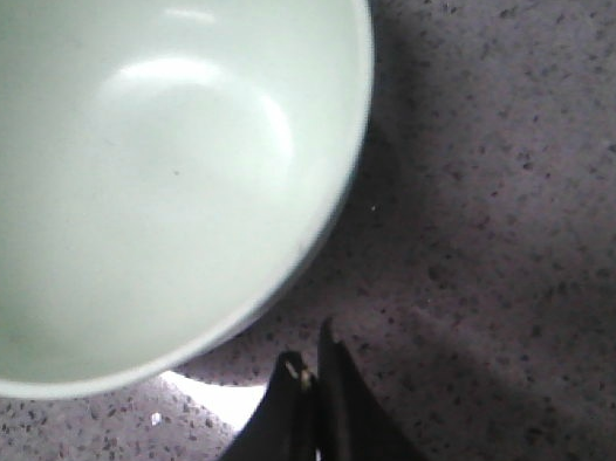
Operator: The spot at (488, 331) is how far from the camera? Reply in plain English.
Robot: I'd say 15.2 cm.
Operator: What depth does the camera see the spot at (484, 334) at? Reply in plain English.
Robot: About 15.2 cm from the camera.
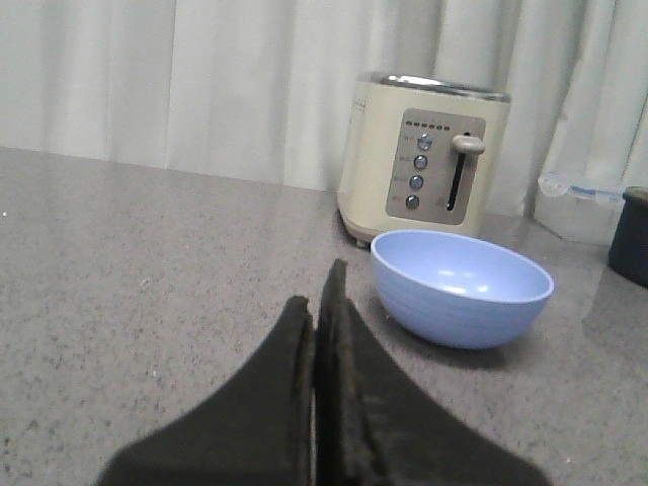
Operator: The spot at (354, 178) is how far from the camera? Reply in plain English.
Robot: I'd say 53.3 cm.
Operator: What depth does the camera see the spot at (511, 209) at? Reply in plain English.
Robot: About 79.2 cm from the camera.
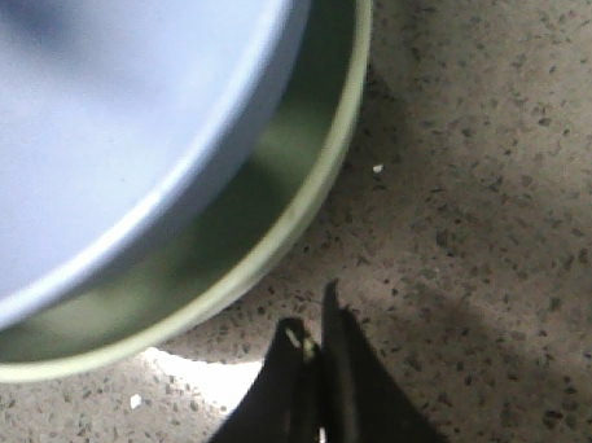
Operator: The spot at (429, 393) is how far from the camera? Reply in plain English.
Robot: I'd say 15.2 cm.
Operator: What depth does the camera see the spot at (178, 223) at? Reply in plain English.
Robot: About 10.1 cm from the camera.
